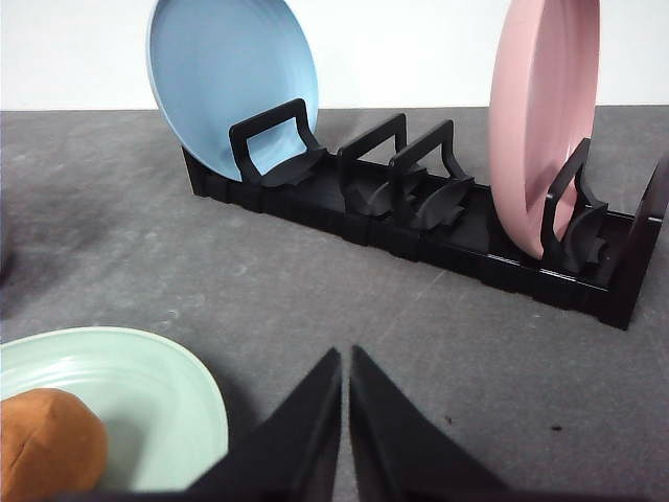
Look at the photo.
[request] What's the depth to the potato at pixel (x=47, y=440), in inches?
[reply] ~7.5 in.
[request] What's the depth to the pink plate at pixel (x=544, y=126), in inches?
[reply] ~14.5 in.
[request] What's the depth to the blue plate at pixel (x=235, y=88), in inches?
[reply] ~18.6 in.
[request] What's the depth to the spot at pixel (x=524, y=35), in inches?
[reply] ~9.4 in.
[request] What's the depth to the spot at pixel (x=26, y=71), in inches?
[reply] ~30.2 in.
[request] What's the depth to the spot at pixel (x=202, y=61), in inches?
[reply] ~17.3 in.
